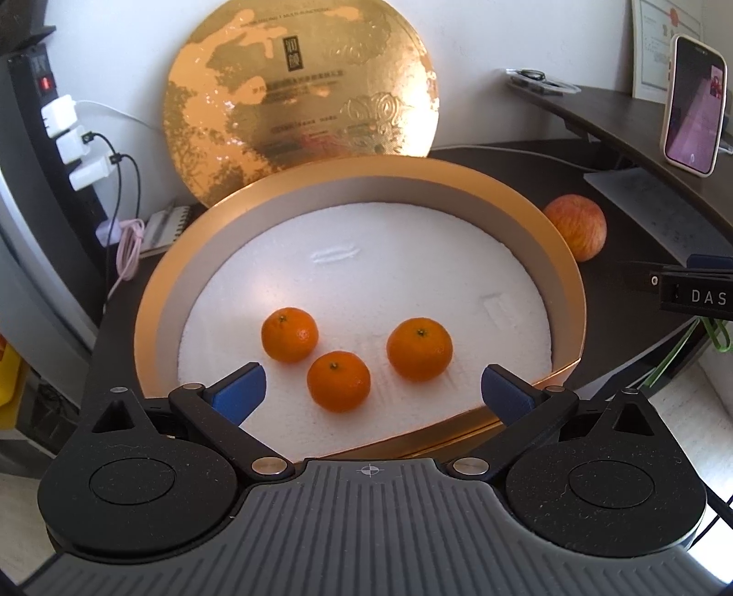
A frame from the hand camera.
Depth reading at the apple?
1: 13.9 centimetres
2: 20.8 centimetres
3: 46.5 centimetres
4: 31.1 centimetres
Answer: 4
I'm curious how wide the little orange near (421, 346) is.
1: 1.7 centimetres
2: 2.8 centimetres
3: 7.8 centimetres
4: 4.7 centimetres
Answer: 4
